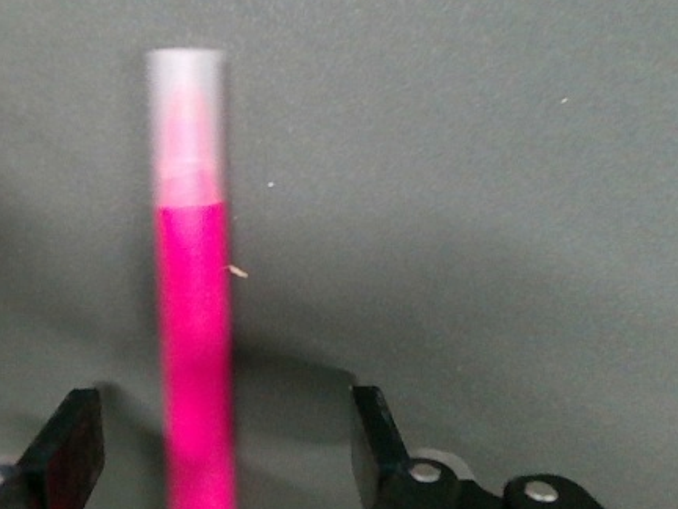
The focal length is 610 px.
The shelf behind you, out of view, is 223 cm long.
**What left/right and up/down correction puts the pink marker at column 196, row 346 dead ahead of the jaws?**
Left by 6 mm / up by 32 mm

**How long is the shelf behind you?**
223 cm

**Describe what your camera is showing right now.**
A bright pink, marker-like object with a translucent whitish end is seen against a grey surface, with parts of a black gripper at the bottom edge.

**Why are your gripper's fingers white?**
They aren't white; the gripper's fingers are black.

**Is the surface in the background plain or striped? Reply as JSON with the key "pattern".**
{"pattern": "plain"}

